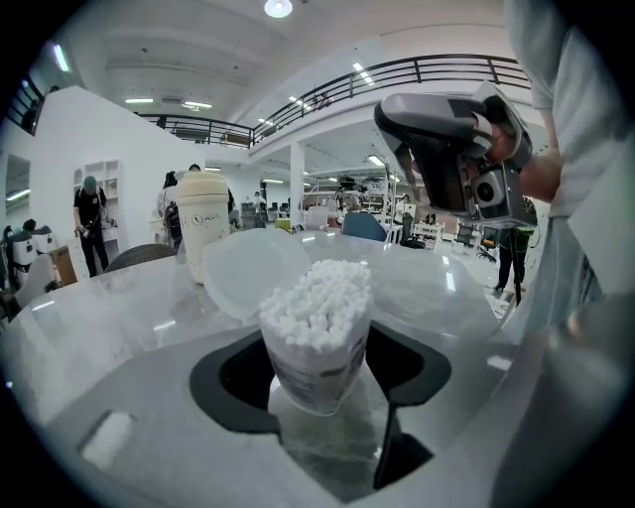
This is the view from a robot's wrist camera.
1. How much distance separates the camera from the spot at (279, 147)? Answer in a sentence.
It's 338 centimetres away.
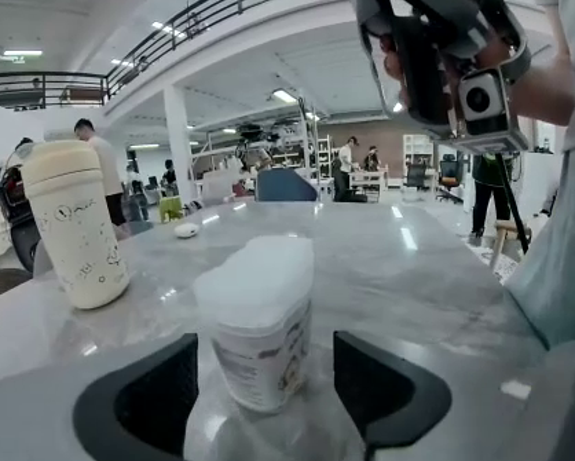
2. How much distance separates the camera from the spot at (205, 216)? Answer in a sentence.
It's 57 centimetres away.
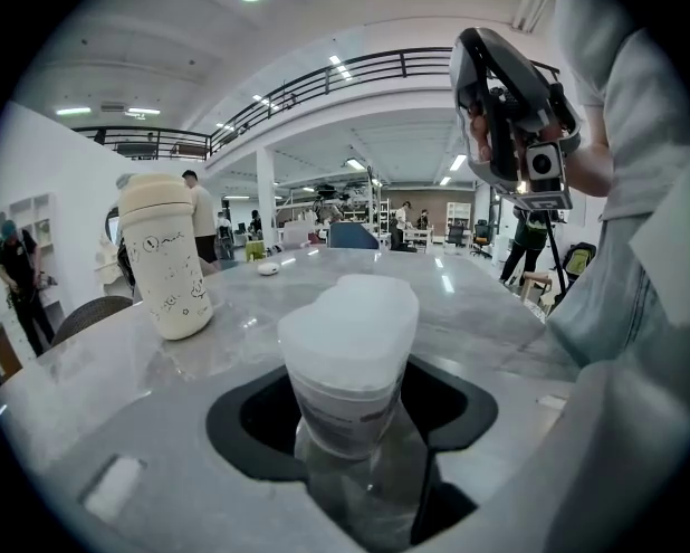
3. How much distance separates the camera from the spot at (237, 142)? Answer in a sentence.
It's 265 centimetres away.
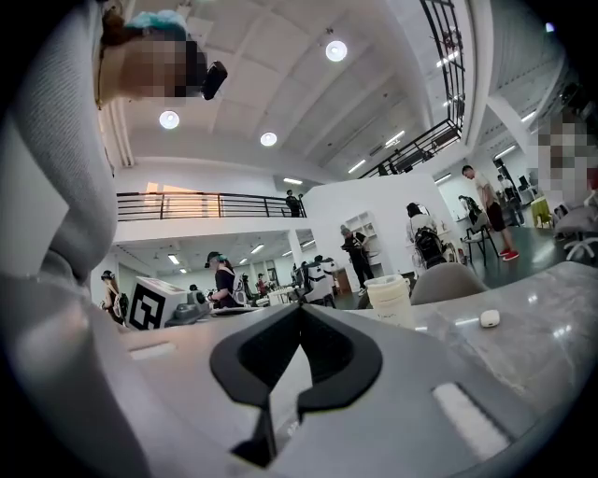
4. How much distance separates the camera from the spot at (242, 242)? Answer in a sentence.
It's 465 centimetres away.
